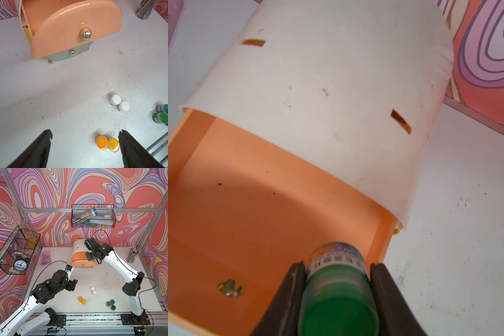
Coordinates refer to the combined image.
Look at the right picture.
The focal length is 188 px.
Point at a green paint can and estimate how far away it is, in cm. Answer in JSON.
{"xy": [338, 305], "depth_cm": 6.3}
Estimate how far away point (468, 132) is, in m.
0.42
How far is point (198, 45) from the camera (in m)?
0.38
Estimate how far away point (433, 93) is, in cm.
17.1
